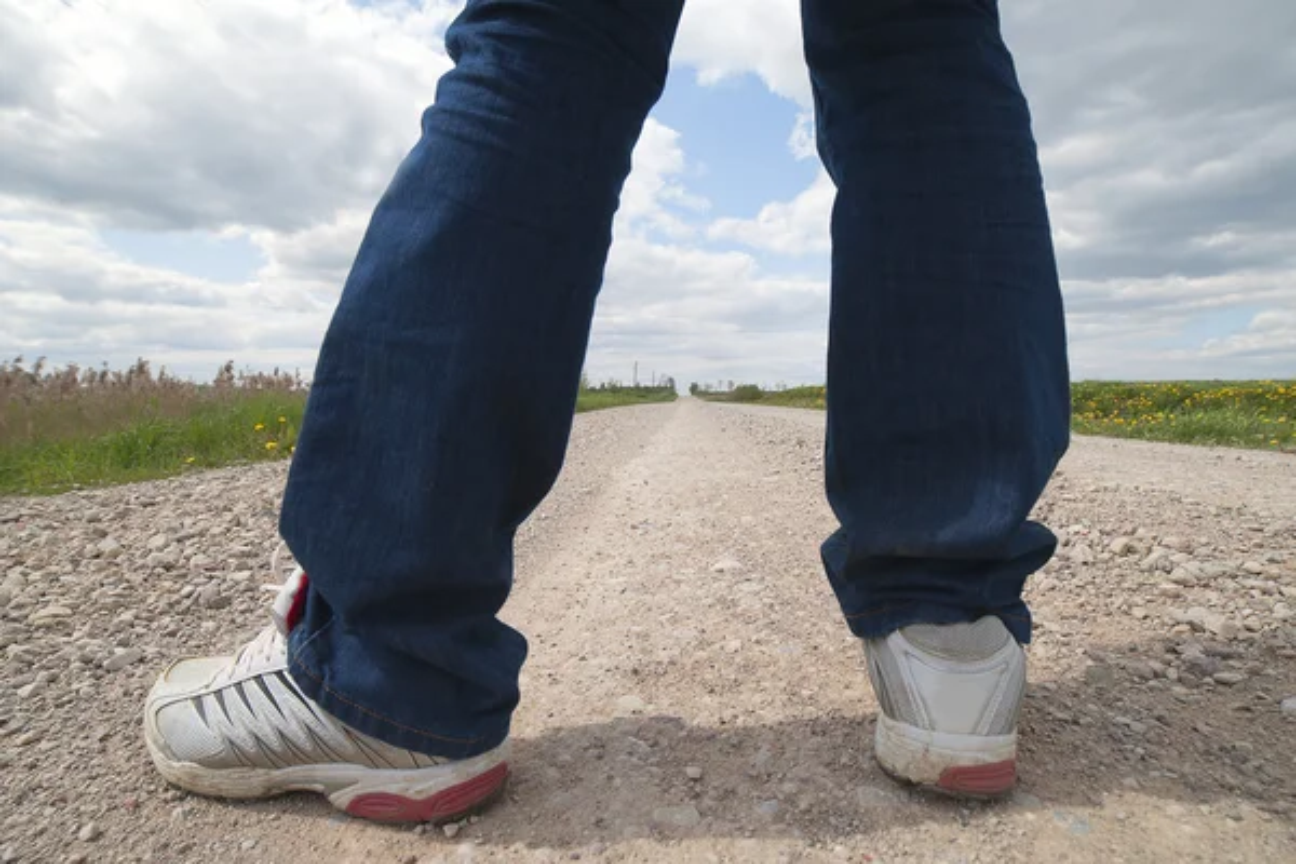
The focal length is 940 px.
Question: Under 150 centimeters from the camera, the sneaker @ (297, 737)? Write 1 for yes and 0 for no.
Answer: 1

Question: What is the distance between the camera and the shoe sole @ (357, 787), in cm? A rough figure will do. Digits only.
Answer: 70

Question: Distance of the red accent on sneaker @ (433, 804) from camera < 50 centimeters? Write 1 for yes and 0 for no.
Answer: 0

Question: depth of pixel (554, 305)
Use cm. A rough figure will do. Digits only.
Answer: 66

Question: What distance is pixel (865, 422) from the camera at, in cm? A rough figure will do. Digits only.
Answer: 75

Question: So is pixel (268, 718) further from the camera than 40 centimeters, would you say? Write 1 for yes and 0 for no.
Answer: 1

Question: Give me the range from the camera to pixel (923, 651). Use cm. A rough figure will do. Digits only.
Answer: 72

